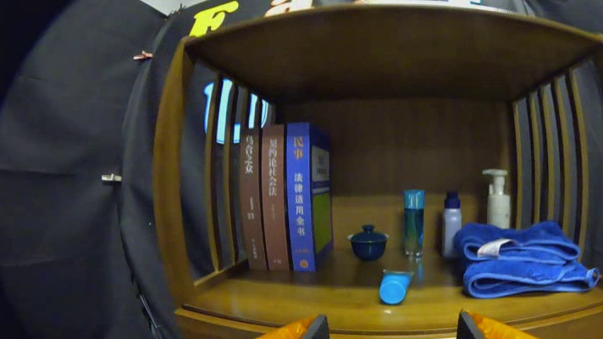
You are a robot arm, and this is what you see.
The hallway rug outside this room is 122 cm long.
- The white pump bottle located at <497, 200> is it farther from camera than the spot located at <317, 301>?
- yes
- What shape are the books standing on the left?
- They are upright rectangular blocks.
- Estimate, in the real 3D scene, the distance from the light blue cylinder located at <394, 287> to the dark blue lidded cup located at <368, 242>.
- 18.1 centimetres
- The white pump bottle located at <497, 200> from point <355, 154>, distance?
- 31.7 centimetres
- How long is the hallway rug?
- The hallway rug is 122 cm long.
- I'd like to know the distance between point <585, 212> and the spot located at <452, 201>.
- 24.8 centimetres
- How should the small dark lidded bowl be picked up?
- Grip it gently around the body and keep it level so the lid doesn't slip off.
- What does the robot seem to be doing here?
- It seems to be reaching toward a wooden shelf to pick up or arrange the items on it.
